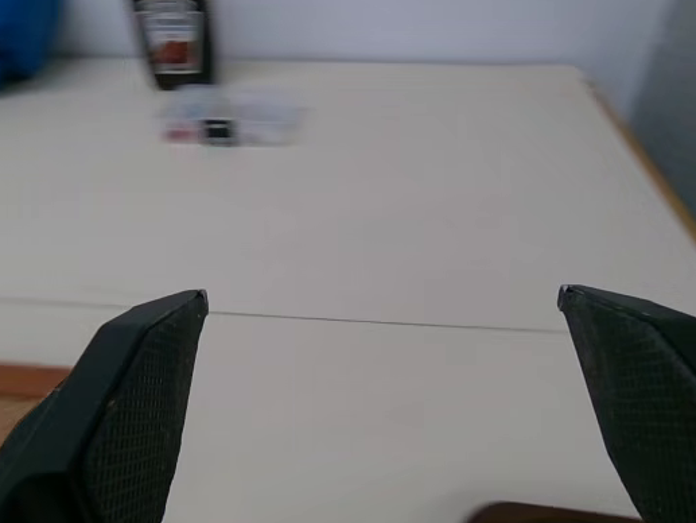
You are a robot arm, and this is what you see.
point (194, 46) z distance from camera = 0.506 m
point (230, 74) camera distance = 0.562 m
depth reading for point (98, 417) = 0.060 m
